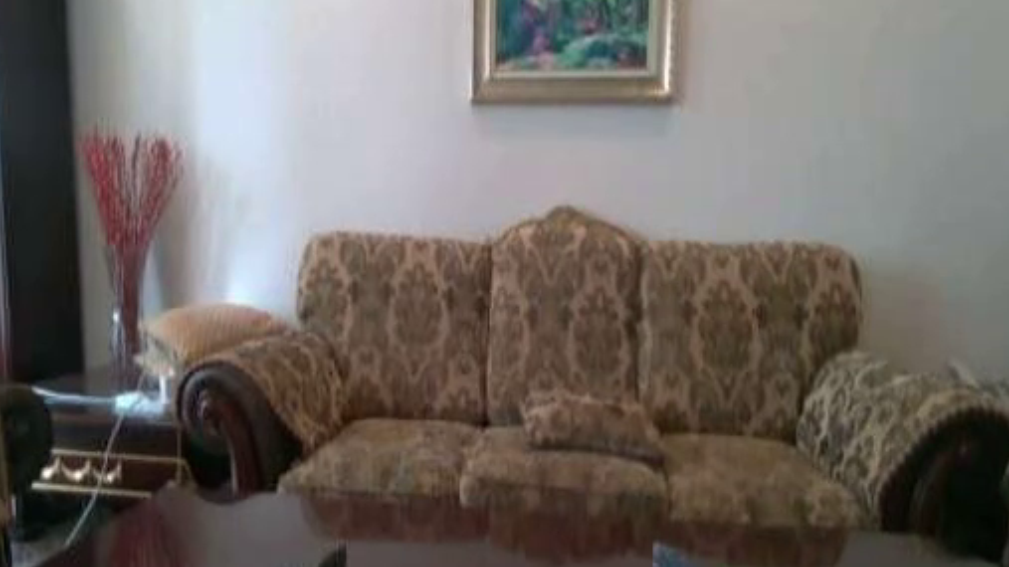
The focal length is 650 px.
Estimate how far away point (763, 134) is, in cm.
252.5
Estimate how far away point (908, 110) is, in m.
2.45
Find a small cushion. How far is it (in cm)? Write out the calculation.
Position in the image: (562, 420)
Opposite edges: (524, 416), (657, 434)
Size in the image = √((657 − 524)² + (434 − 416)²) = 134 px
Real size ≈ 39.5 cm
Distance from the camera = focal length × real size / size in the image = 650 × 39.5 / 134 = 191.6 cm
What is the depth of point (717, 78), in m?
2.53
